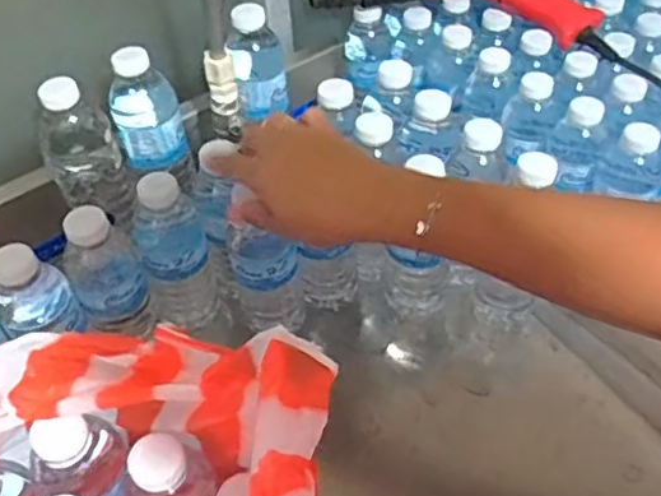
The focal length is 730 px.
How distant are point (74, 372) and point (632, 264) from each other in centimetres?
32.1

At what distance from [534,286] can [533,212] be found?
0.157ft

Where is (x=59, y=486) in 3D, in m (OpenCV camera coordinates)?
(-0.190, 0.167, 0.511)

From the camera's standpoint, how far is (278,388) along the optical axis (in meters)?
0.351

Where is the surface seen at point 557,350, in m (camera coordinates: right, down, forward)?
(0.200, 0.089, 0.639)

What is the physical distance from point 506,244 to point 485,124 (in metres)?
0.183

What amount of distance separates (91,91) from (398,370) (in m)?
0.455

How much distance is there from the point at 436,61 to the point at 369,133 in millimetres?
269

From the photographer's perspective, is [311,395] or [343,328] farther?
[343,328]

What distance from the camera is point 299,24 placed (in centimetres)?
80.5

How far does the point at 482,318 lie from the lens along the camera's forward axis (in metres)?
0.662

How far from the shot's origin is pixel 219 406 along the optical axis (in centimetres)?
39.0

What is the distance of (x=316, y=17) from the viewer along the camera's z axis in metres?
0.807

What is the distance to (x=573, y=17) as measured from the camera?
74.7 centimetres

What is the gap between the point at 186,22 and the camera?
2.481 feet

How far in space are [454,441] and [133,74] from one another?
0.416 meters

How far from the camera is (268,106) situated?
0.713 meters

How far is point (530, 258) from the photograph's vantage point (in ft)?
1.427

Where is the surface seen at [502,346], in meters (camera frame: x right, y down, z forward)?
(0.155, 0.087, 0.650)
